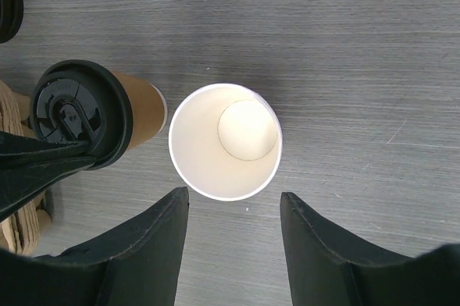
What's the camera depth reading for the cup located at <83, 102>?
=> 22.7 cm
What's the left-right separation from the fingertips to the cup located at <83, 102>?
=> 11.3 cm left
